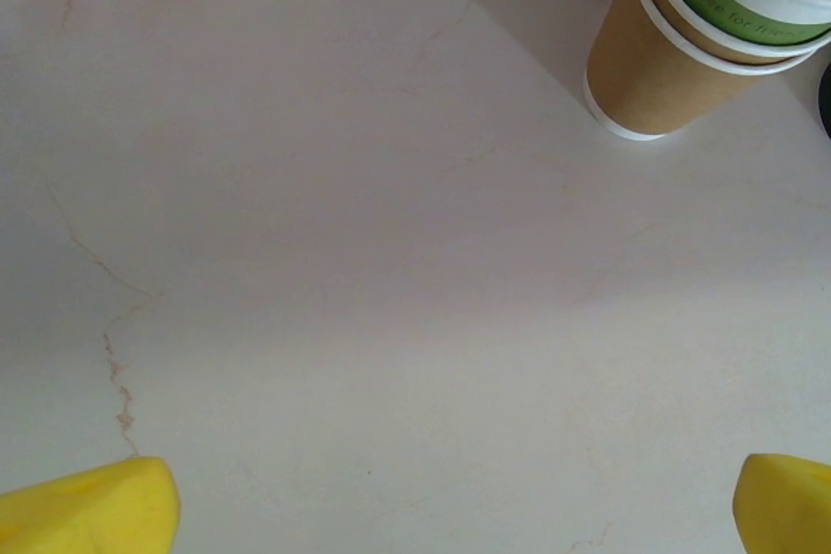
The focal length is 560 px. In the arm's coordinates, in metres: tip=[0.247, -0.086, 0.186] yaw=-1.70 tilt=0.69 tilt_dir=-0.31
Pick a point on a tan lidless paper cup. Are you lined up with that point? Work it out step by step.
Tan lidless paper cup: pixel (655, 68)
Spot straight below the gripper: (399, 437)
Offset right in the image: about 0.102 m
Offset up in the image: about 0.151 m
Image right, in the arm's axes = (cos(yaw), sin(yaw)) = (cos(-1.70), sin(-1.70)) = (-0.129, -0.992)
Image up, in the arm's axes = (-sin(yaw), cos(yaw)) = (0.992, -0.129)
Move = offset right * image right + offset up * image up = 0.102 * (-0.129, -0.992) + 0.151 * (0.992, -0.129) = (0.137, -0.121) m
Target = tip + move = (0.247, -0.086) + (0.137, -0.121) = (0.384, -0.207) m
Distance to move = sqrt(0.137^2 + (-0.121)^2) = 0.183 m
Lined up (within 0.02 m)? 0.183 >= 0.02, so no
